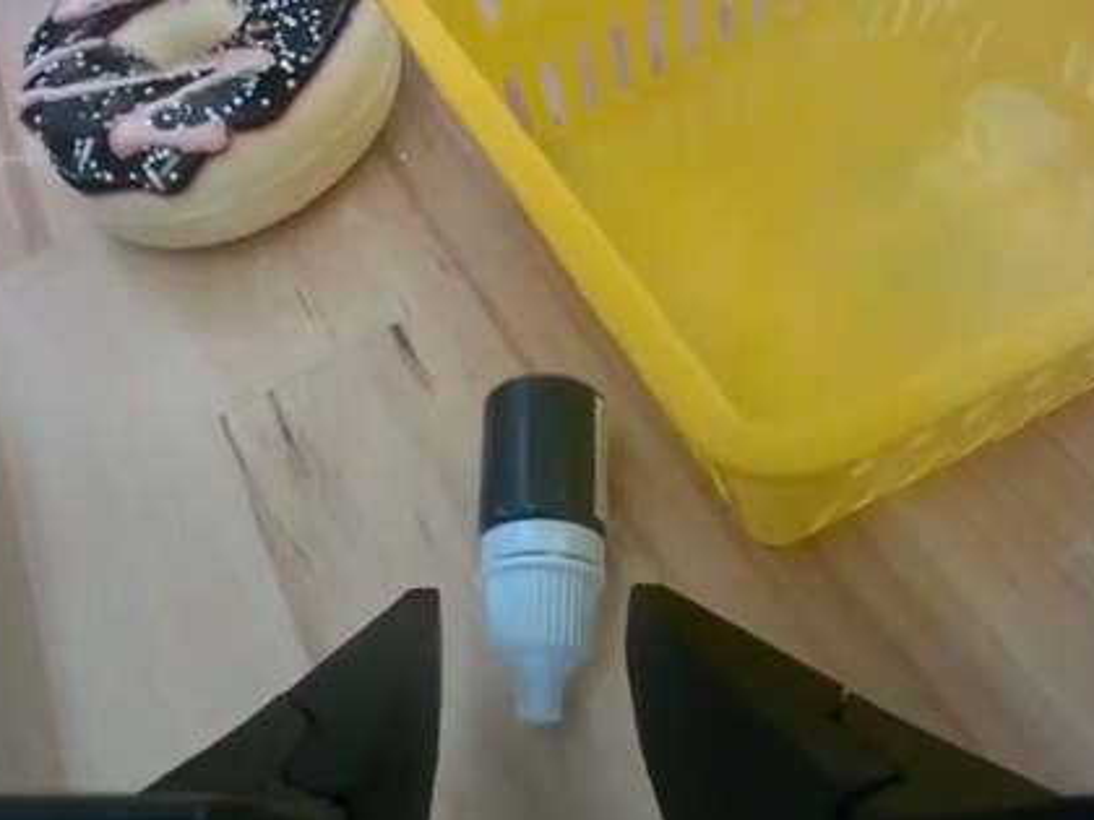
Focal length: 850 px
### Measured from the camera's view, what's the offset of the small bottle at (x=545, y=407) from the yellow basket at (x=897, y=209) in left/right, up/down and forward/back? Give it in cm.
6.2 cm left, 3.5 cm down and 1.9 cm back

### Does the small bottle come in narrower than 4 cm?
yes

